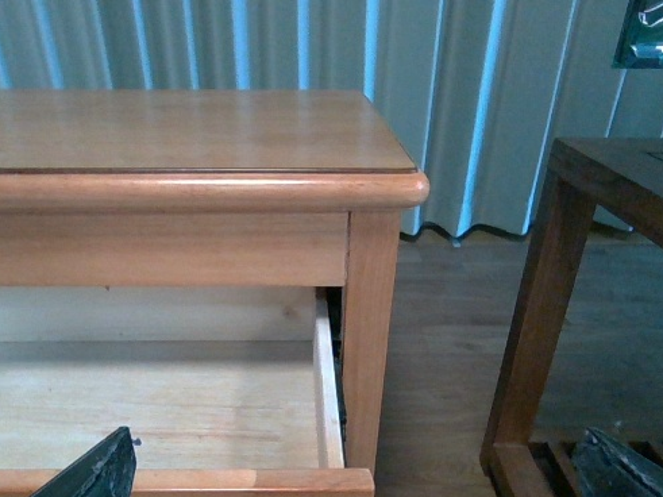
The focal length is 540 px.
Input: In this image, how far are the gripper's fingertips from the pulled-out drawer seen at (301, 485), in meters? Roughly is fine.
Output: 0.16 m
